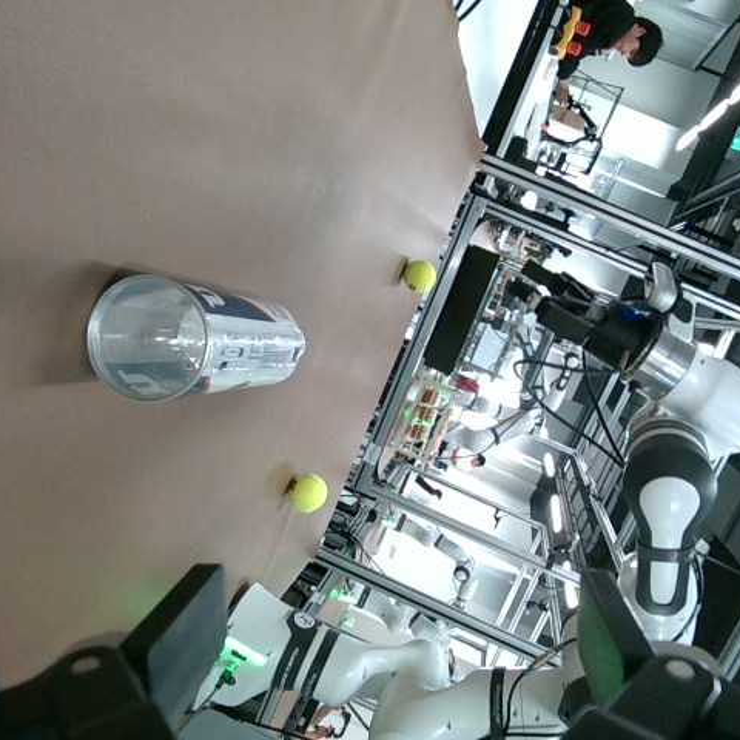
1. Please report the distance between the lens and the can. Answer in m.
0.359 m.
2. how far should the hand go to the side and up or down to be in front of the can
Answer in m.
Left 0.141 m and up 0.070 m.
